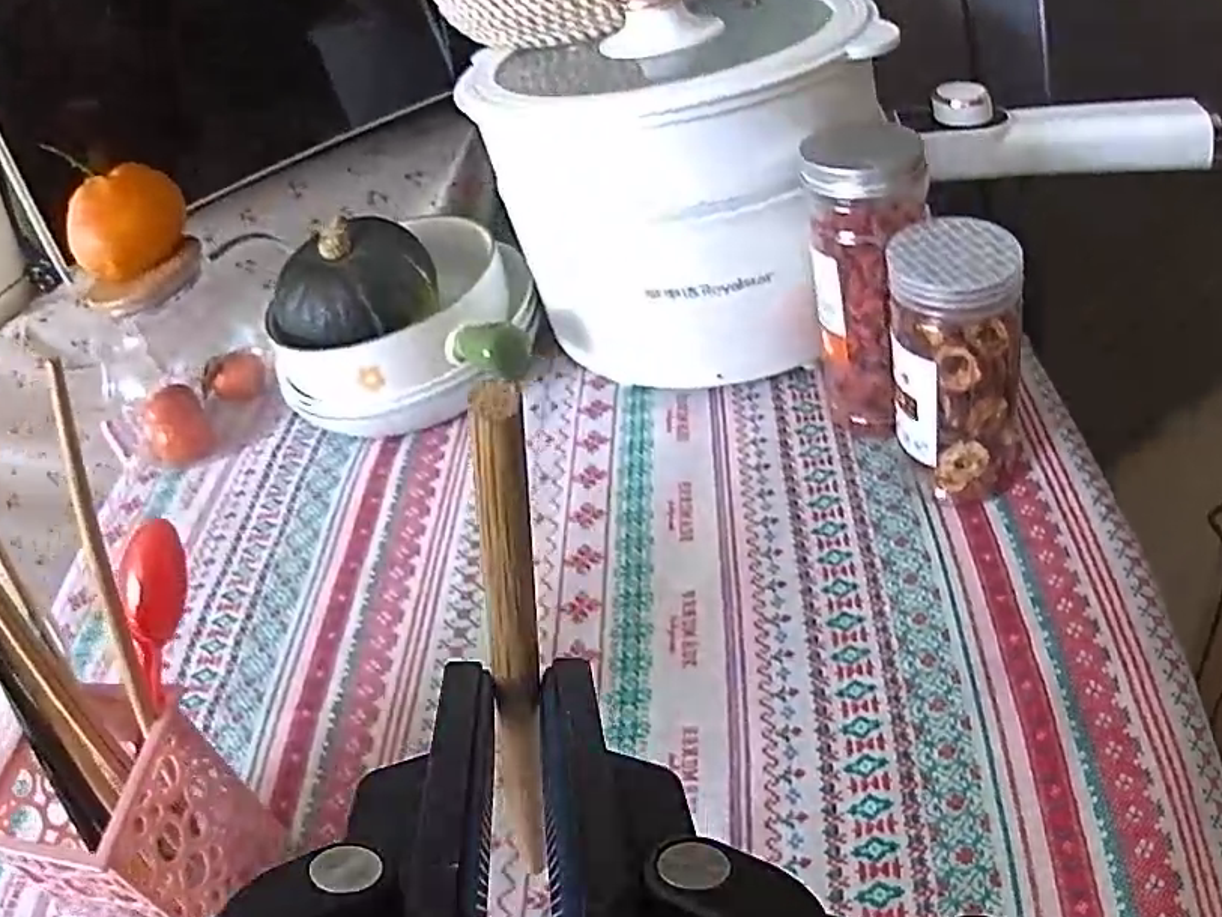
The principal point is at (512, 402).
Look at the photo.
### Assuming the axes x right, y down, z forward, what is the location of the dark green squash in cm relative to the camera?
(-9.2, -9.8, 52.1)

